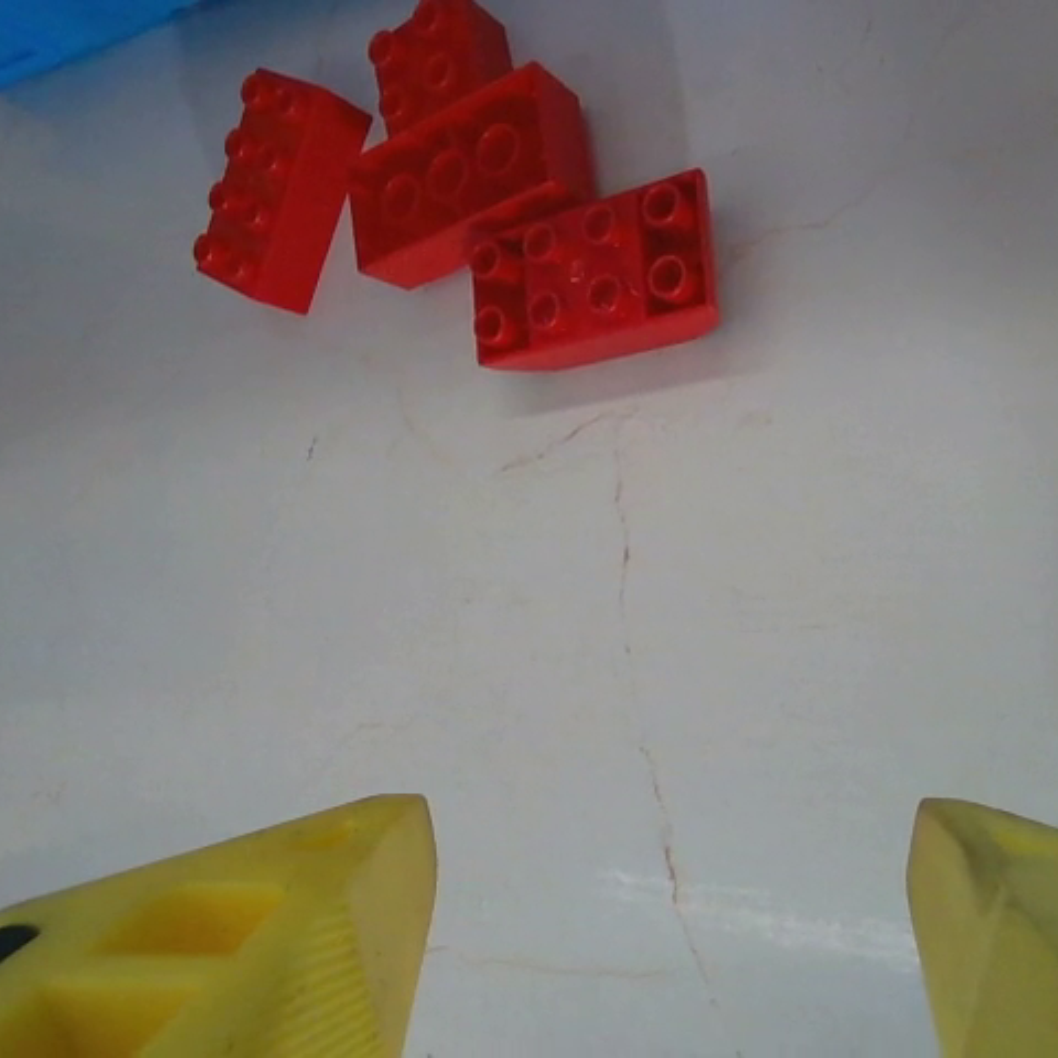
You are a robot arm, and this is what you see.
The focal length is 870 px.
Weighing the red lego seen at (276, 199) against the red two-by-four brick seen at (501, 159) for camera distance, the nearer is the red two-by-four brick.
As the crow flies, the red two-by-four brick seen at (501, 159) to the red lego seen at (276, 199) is 8.3cm.
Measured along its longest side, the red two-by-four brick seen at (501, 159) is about 6.7cm.
